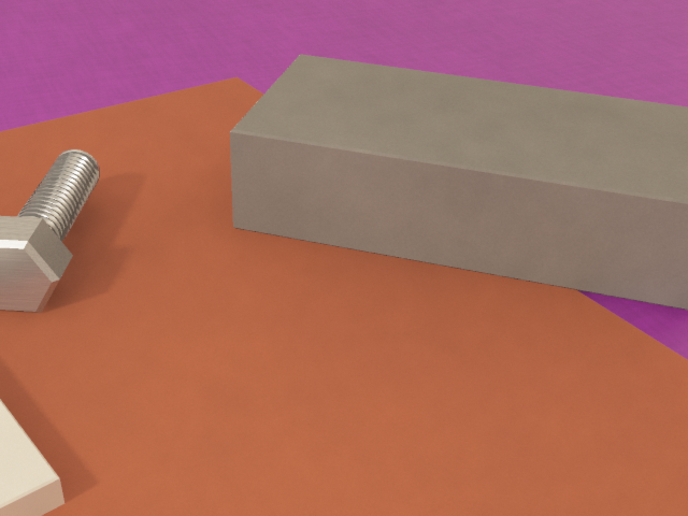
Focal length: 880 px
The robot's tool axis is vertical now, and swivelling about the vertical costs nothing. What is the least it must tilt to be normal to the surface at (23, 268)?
90°.
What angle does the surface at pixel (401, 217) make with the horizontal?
90°.
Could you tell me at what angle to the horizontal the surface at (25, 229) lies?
0°.
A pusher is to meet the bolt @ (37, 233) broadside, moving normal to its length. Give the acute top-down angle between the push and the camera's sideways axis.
1°.
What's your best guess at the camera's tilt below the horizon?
33°.
